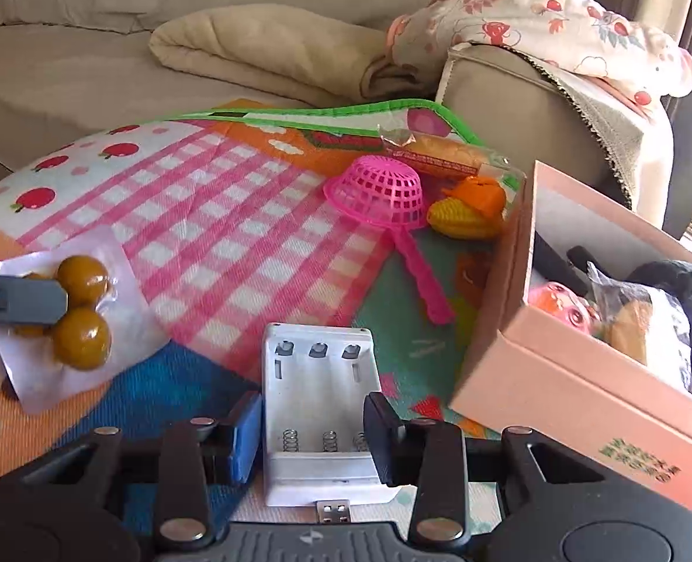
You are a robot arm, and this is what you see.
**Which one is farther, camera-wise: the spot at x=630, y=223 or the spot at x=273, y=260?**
the spot at x=630, y=223

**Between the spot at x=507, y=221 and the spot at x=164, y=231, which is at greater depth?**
the spot at x=507, y=221

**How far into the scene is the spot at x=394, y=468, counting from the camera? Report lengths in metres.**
about 0.095m

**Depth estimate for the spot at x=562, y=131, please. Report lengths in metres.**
about 0.362m

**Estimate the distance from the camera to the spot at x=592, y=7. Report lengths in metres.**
about 0.384m

